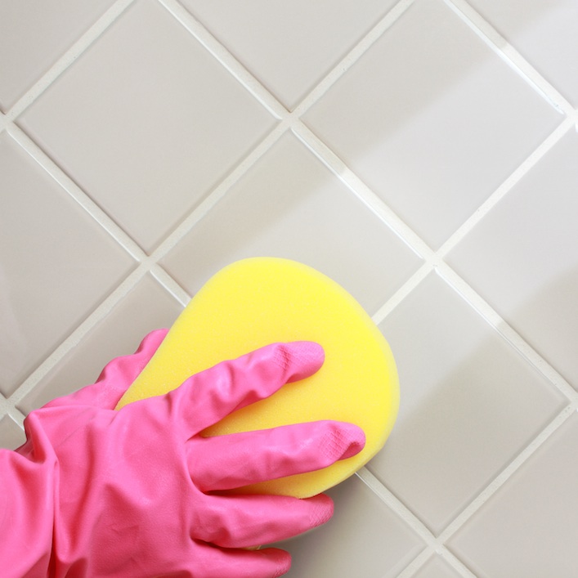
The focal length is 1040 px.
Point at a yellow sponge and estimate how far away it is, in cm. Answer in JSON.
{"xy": [274, 319], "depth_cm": 49.1}
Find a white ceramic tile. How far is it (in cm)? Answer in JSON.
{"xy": [456, 404], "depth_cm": 51.4}
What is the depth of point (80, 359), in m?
0.533
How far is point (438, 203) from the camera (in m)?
0.521
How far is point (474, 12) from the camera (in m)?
0.524
